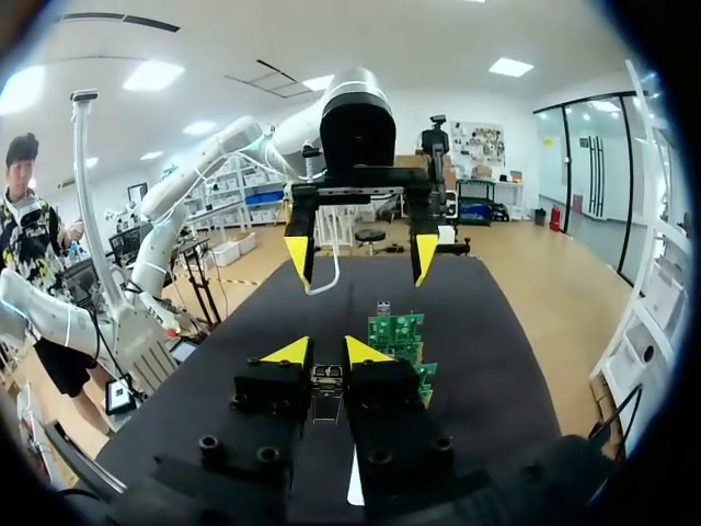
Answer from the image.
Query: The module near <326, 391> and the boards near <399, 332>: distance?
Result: Approximately 180mm.
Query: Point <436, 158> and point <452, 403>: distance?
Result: Approximately 2524mm.
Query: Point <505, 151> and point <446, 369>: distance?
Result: Approximately 4960mm.
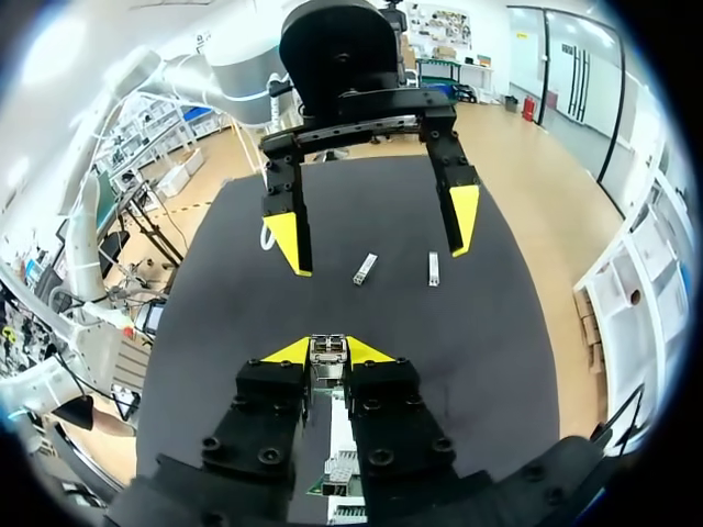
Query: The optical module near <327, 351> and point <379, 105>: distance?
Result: Approximately 148mm.
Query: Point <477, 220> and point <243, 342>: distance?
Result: Approximately 456mm.
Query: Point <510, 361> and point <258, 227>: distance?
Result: Approximately 500mm.
